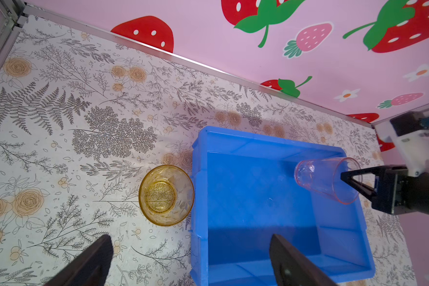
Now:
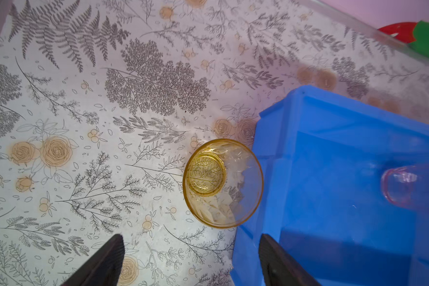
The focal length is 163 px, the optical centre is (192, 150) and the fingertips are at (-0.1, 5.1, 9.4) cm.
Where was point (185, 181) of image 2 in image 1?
[144, 205]
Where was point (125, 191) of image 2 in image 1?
[94, 224]
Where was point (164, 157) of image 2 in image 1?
[126, 189]
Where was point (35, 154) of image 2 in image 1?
[7, 208]
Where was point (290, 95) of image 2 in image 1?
[200, 133]
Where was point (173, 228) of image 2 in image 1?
[139, 247]
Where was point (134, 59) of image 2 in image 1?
[95, 120]
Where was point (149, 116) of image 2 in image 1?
[111, 160]
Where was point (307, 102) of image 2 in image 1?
[213, 135]
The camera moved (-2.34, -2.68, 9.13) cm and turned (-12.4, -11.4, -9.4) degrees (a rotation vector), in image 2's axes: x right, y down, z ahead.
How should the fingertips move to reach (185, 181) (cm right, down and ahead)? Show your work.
Same point in image 1: (144, 205)
Lens distortion: small, but non-square pixels can throw off triangulation
Depth by eye ≈ 16.1 cm
Right of the camera ≈ -0.6 cm
Down from the camera ≈ 2.9 cm
From the fingertips = (right, down, depth) − fingertips = (-0.6, 2.9, 16.1) − (-0.1, 5.1, 9.4) = (-0.5, -2.2, 6.7) cm
Between the fingers? no
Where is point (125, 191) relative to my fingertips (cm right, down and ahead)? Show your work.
Same point in image 1: (94, 224)
Lens distortion: small, but non-square pixels can throw off triangulation
Depth by eye ≈ 23.6 cm
Right of the camera ≈ -9.6 cm
Down from the camera ≈ 5.6 cm
From the fingertips = (right, down, depth) − fingertips = (-9.6, 5.6, 23.6) − (-0.1, 5.1, 9.4) = (-9.5, 0.5, 14.2) cm
Between the fingers? no
